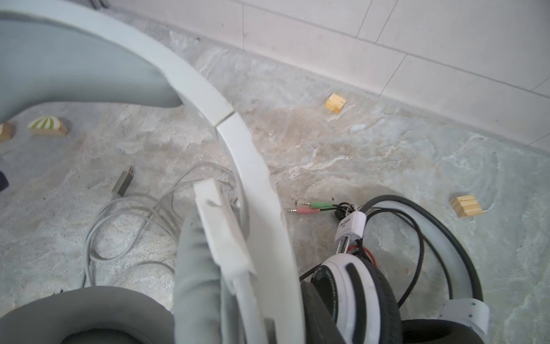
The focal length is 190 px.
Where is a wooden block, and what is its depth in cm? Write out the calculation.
Location: (467, 205)
Opposite edges: (454, 209), (478, 203)
Apparent size = √((478 − 454)² + (209 − 203)²) = 25 px
Actual size ≈ 3.7 cm
Distance = focal length × actual size ÷ apparent size = 190 × 3.7 ÷ 25 = 28.1 cm
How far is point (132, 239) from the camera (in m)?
0.267
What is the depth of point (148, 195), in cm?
29.3
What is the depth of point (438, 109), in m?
0.413
